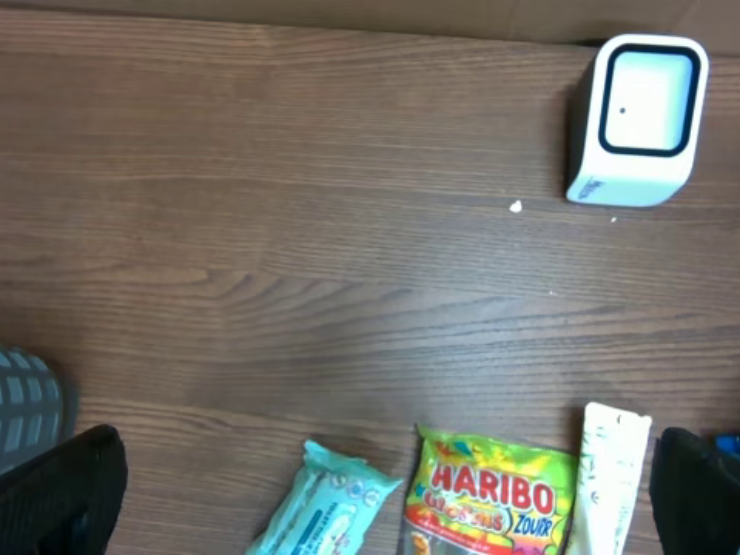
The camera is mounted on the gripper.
Input: how much sideways and how much vertical for the gripper to target the teal packet at pixel (326, 514)
[a] 1.7 inches right / 10.4 inches up
[b] 1.7 inches left / 10.4 inches down
[c] 1.7 inches right / 10.4 inches down
[d] 1.7 inches left / 10.4 inches up
Output: [b] 1.7 inches left / 10.4 inches down
Input: Which side would I find the white tube at pixel (617, 429) on relative to my fingers, left or right?
[a] left
[b] right
Output: [b] right
Input: How far should the end effector advance along its axis to be level with the teal packet at pixel (326, 514)?
[a] 7.8 inches
[b] 5.1 inches
[c] 3.3 inches
[d] 2.1 inches
Output: [a] 7.8 inches
